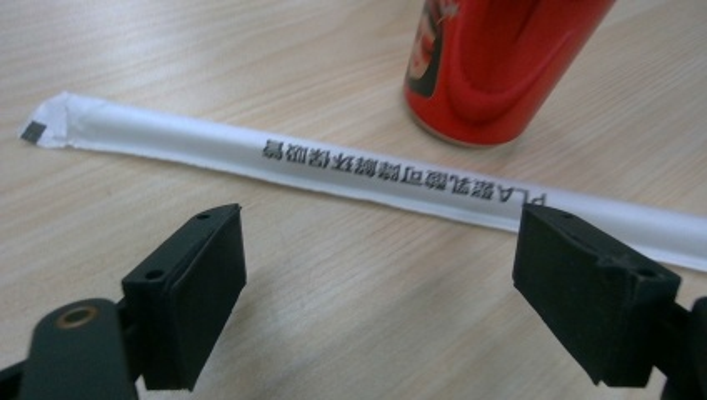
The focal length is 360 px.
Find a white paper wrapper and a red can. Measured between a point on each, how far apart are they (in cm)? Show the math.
White paper wrapper: at (74, 120), depth ≈ 13.2 cm
Red can: at (497, 47), depth ≈ 11.6 cm
Difference in the image plane ≈ 15.0 cm
Depth difference = 13.2 − 11.6 = 1.6 cm
Straight-line distance = √(difference in the image plane² + depth difference²) = √(15.0² + 1.6²) = 15.1 cm
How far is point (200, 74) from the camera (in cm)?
16.1
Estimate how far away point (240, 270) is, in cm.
9.6
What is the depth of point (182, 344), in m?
0.06
